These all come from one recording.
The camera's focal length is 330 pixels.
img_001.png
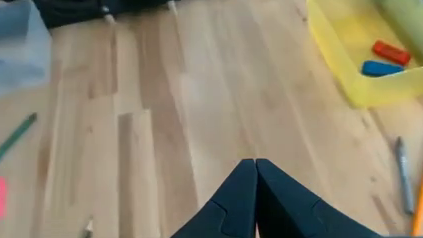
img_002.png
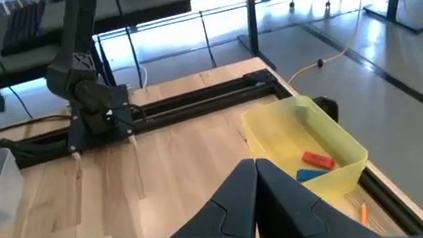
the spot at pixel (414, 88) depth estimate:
2143 millimeters
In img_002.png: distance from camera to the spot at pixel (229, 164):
556 millimeters
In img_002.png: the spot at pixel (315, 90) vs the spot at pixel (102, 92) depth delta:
1710 millimeters
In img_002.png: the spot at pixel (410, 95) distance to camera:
2079 millimeters
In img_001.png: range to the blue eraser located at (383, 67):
416 millimeters
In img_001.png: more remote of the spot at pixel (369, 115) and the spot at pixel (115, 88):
the spot at pixel (115, 88)
